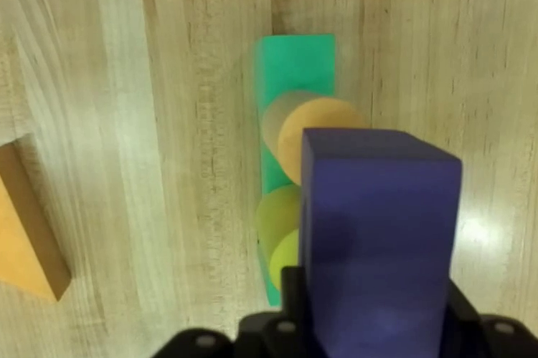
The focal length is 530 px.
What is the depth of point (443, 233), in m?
0.14
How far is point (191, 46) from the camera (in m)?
0.34
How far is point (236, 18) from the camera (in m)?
0.34
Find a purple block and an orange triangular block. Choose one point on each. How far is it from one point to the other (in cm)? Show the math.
Purple block: at (385, 259), depth ≈ 14.1 cm
Orange triangular block: at (1, 234), depth ≈ 32.7 cm
Gap in the image plane ≈ 19.8 cm
Depth gap = 32.7 − 14.1 = 18.6 cm
Total distance = √(gap in the image plane² + depth gap²) = √(19.8² + 18.6²) = 27.2 cm
